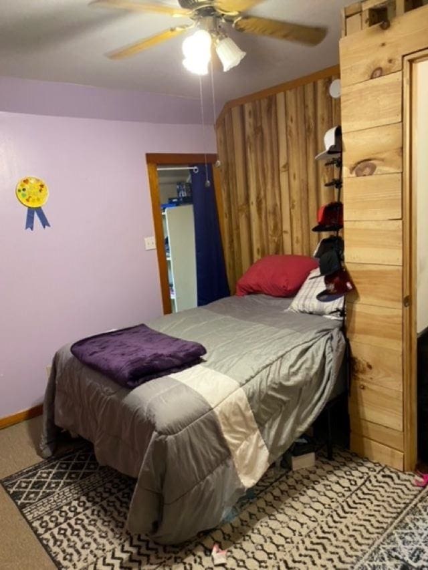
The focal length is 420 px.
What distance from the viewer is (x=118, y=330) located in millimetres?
2654

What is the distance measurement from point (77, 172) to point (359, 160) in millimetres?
2160

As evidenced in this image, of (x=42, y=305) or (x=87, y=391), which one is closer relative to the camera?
(x=87, y=391)

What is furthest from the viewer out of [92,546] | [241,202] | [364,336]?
[241,202]

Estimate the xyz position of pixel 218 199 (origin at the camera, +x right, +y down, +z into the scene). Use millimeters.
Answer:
(44, -858, 4207)

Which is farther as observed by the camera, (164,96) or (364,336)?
(164,96)

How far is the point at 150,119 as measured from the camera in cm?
360

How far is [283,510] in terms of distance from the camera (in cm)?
198

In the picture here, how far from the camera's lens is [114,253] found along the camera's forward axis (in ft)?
11.5

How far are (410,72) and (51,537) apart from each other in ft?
8.61

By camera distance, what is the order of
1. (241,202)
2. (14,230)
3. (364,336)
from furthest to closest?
(241,202) > (14,230) > (364,336)

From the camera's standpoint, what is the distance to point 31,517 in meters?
2.07

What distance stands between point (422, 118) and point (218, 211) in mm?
2363

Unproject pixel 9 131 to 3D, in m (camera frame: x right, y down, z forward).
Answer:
(-1.42, -1.07, 2.92)

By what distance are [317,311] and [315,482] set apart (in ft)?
3.35

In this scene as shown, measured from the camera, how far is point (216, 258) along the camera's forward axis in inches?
167

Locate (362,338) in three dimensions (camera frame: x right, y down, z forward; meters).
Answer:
(0.78, 0.28, 2.21)

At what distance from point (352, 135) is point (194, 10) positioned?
91 centimetres

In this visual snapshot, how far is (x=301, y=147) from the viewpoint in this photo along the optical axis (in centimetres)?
346

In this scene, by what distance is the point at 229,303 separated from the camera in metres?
3.27

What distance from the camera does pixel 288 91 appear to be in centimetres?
342

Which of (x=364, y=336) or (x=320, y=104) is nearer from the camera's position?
(x=364, y=336)

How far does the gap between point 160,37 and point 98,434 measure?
6.34 feet
